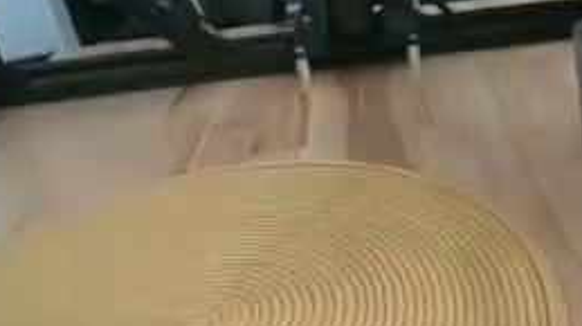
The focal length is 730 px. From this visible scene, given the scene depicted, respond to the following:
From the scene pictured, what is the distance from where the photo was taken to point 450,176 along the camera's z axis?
48.8 centimetres

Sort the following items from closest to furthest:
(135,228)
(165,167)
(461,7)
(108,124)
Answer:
1. (135,228)
2. (165,167)
3. (108,124)
4. (461,7)

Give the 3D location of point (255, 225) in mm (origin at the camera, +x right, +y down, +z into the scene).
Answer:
(-21, 41, 474)

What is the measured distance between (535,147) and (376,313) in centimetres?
21.3

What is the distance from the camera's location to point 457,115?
0.580m

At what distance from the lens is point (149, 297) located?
1.373 ft

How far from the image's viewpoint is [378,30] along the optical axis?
724mm

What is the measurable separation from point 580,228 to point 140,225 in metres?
0.283

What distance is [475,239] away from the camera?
1.346ft

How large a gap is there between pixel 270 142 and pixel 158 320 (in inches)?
9.03

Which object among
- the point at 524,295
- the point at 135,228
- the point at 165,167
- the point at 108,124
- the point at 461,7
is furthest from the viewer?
the point at 461,7

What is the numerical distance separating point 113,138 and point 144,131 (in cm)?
2.6

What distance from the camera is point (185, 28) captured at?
2.401 feet

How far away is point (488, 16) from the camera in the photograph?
2.443 ft

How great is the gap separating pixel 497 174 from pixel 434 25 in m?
0.304

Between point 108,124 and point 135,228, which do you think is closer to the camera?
point 135,228

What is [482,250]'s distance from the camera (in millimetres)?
399

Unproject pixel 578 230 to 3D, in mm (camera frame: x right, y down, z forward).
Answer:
(166, 38, 401)

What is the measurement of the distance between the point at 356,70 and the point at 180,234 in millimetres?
301

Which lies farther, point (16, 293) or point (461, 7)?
point (461, 7)

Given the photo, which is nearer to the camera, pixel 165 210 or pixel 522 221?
pixel 522 221

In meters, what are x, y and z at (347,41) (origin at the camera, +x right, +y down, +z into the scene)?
(0.057, -0.116, 0.726)

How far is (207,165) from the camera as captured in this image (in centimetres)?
57.5
